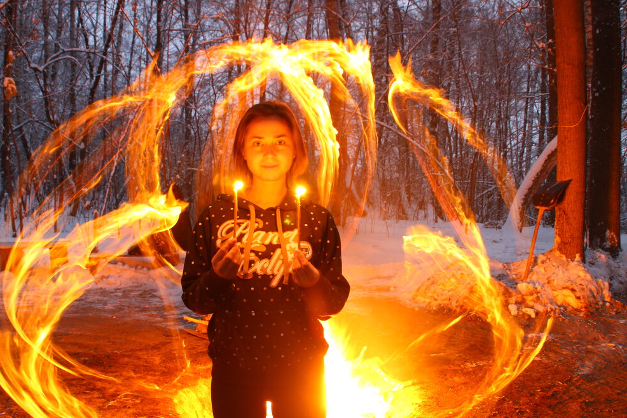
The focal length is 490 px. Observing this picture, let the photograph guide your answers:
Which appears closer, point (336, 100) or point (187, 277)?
point (187, 277)

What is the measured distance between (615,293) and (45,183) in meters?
20.8

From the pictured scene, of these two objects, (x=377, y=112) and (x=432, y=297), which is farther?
(x=377, y=112)

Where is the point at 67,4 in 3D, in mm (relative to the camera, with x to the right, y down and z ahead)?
(-9366, -7800, 18242)

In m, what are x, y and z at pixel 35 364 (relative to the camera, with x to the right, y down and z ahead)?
(-2.82, 1.57, 4.87)

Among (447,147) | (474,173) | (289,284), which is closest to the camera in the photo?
(289,284)

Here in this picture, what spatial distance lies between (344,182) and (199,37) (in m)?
9.30

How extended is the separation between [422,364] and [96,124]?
17.4 metres

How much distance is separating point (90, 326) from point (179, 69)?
1128 cm

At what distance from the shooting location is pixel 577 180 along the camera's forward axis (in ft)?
25.9

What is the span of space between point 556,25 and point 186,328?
24.7 ft

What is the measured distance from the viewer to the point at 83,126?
17.3m

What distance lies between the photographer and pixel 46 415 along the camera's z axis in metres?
3.66

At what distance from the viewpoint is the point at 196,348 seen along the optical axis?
5441mm

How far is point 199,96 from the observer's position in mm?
19756

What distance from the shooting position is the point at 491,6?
18.3m

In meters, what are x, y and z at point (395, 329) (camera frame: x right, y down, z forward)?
(1.06, 1.55, 6.39)

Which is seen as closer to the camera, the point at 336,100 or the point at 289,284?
the point at 289,284

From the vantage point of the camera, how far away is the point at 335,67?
1370 centimetres

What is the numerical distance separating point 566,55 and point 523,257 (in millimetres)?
4460

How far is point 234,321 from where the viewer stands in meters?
1.99

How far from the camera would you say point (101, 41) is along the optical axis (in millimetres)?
20864

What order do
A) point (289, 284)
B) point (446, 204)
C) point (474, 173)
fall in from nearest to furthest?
point (289, 284)
point (474, 173)
point (446, 204)
